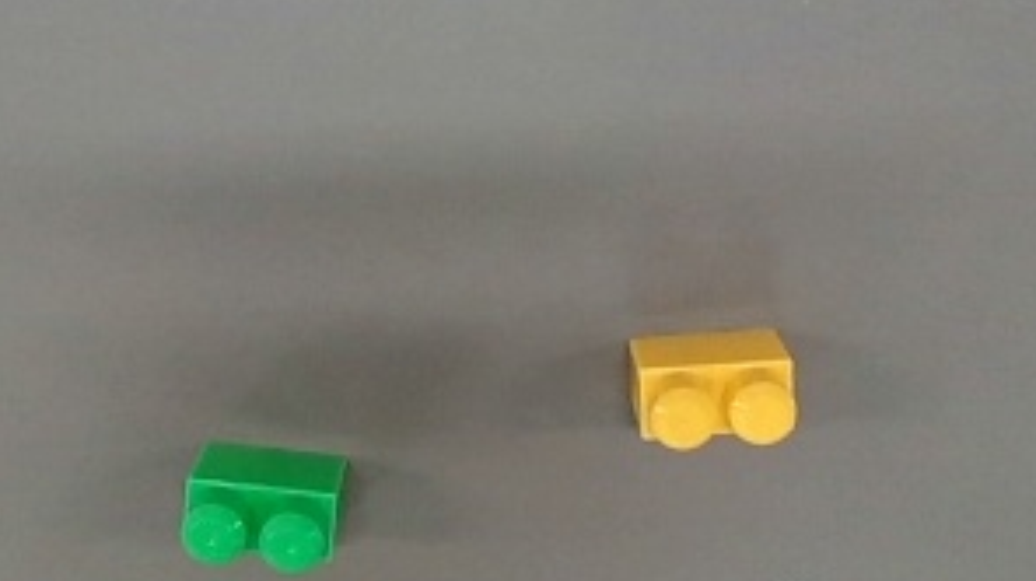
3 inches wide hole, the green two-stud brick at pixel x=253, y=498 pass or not Yep.
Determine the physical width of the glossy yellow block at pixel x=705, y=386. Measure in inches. 2.5 inches.
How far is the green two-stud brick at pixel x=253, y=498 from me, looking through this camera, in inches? 21.8 inches.
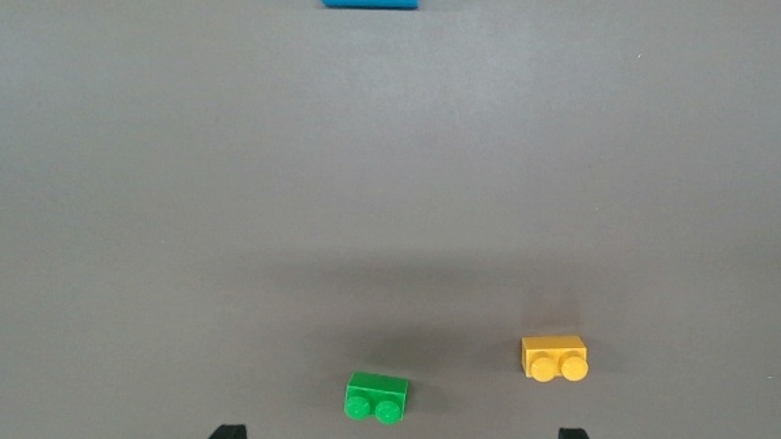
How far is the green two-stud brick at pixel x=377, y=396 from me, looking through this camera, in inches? 21.6 inches.
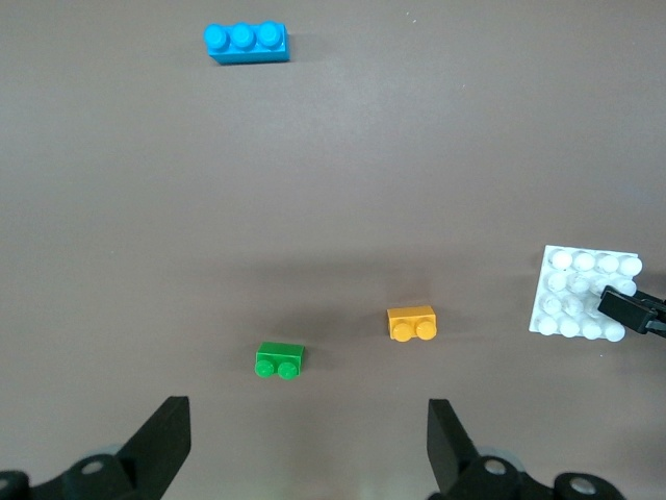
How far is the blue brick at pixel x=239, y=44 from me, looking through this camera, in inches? 18.5 inches.
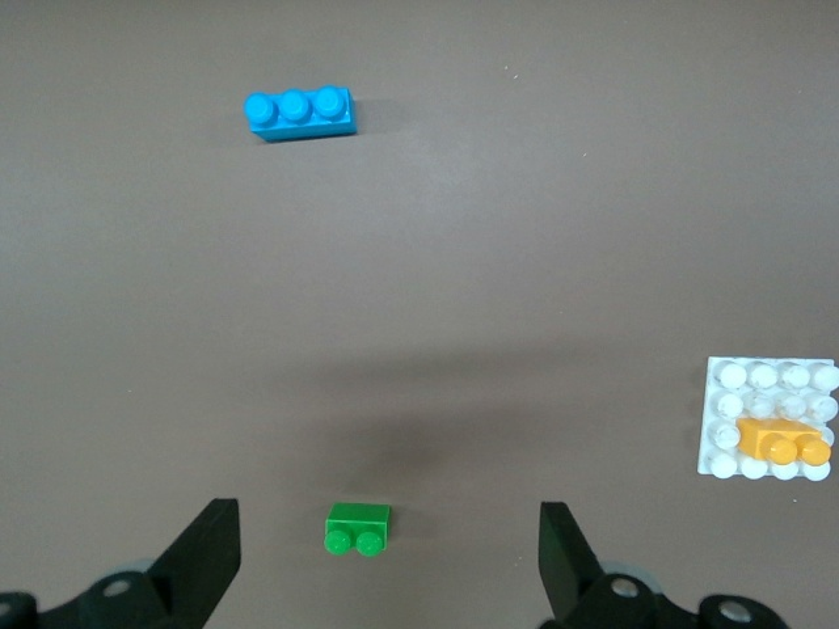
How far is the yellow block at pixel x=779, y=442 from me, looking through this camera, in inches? 19.0 inches.
